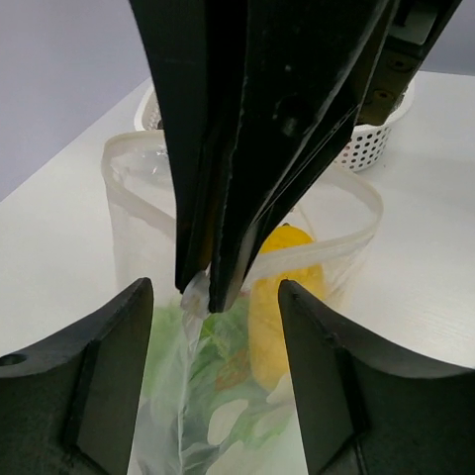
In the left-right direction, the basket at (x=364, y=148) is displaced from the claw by 7 in right.
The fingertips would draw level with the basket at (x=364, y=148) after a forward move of 12 in.
